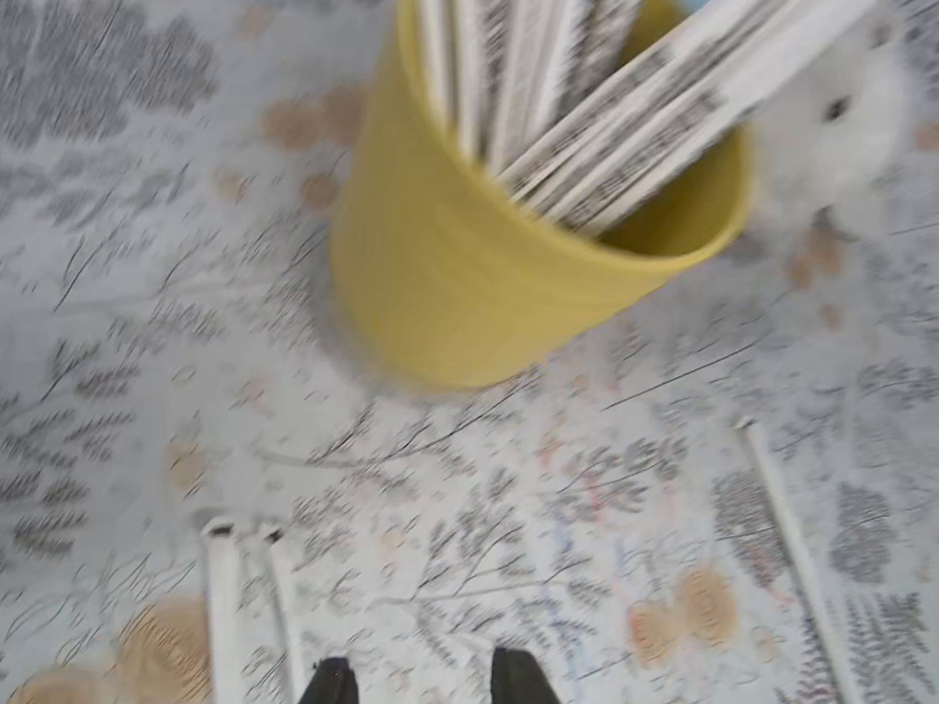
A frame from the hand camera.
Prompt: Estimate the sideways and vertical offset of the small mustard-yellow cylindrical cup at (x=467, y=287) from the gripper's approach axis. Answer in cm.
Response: The gripper should go 1.4 centimeters right and 3.1 centimeters up.

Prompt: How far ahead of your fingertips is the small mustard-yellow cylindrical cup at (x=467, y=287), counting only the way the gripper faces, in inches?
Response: It's 3.6 inches.

